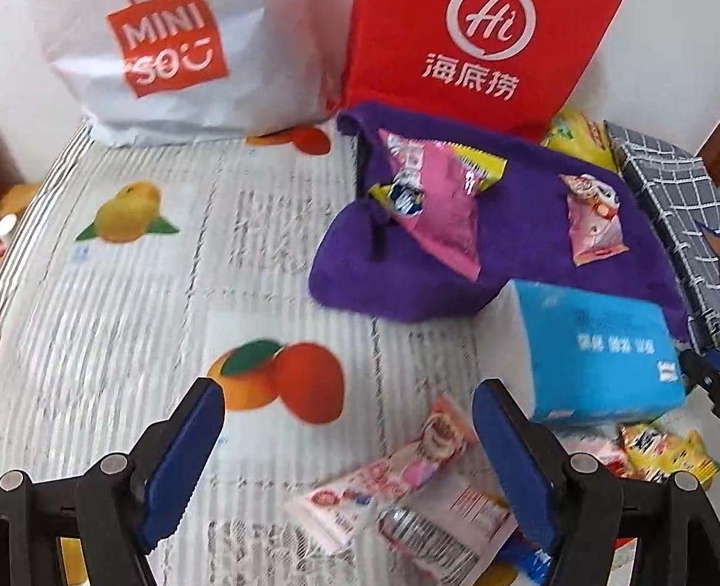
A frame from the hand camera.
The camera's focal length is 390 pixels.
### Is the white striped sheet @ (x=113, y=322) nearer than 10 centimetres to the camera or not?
No

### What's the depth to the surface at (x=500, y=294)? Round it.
About 24 centimetres

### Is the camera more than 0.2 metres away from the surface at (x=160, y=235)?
Yes

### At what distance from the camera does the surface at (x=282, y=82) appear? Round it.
About 30 centimetres

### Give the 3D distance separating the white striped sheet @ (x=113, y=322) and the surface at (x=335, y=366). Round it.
About 15 centimetres

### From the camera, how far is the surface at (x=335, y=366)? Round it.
About 24 centimetres

